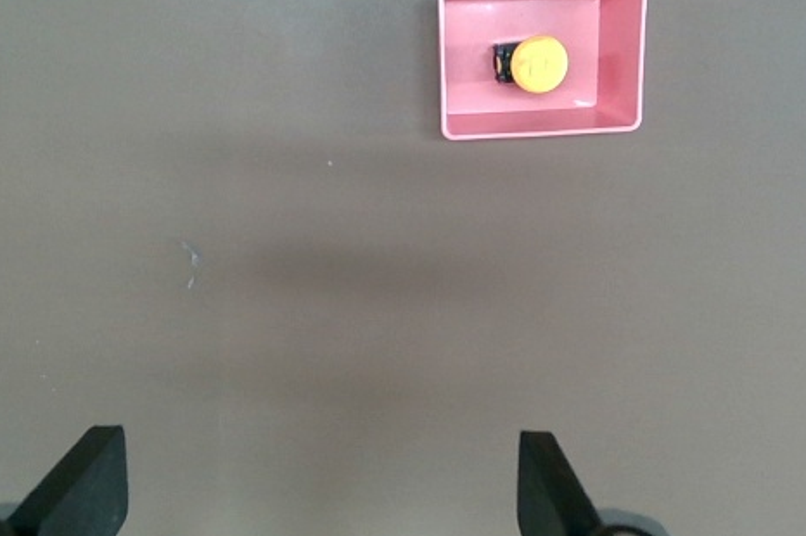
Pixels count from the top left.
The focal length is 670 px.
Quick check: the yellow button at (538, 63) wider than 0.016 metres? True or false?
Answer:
True.
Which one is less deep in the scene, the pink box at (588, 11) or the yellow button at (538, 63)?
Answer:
yellow button
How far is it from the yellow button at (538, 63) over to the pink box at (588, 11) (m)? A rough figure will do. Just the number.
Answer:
0.11
